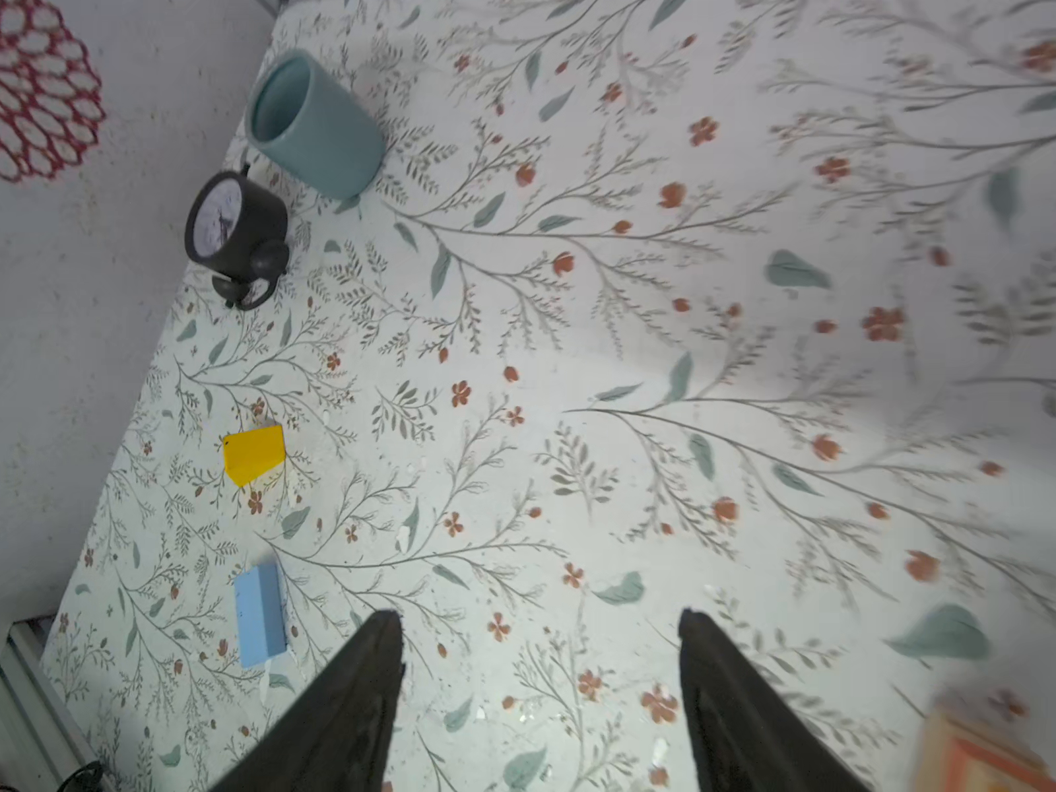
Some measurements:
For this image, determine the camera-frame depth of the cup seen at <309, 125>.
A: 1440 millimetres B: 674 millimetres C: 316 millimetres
C: 316 millimetres
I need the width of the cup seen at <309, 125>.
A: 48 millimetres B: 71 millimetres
B: 71 millimetres
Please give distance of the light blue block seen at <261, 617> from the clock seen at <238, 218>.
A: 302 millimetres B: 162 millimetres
A: 302 millimetres
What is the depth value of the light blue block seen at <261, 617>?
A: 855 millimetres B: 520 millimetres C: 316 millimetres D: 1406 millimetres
C: 316 millimetres
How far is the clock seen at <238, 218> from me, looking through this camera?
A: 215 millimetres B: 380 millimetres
B: 380 millimetres
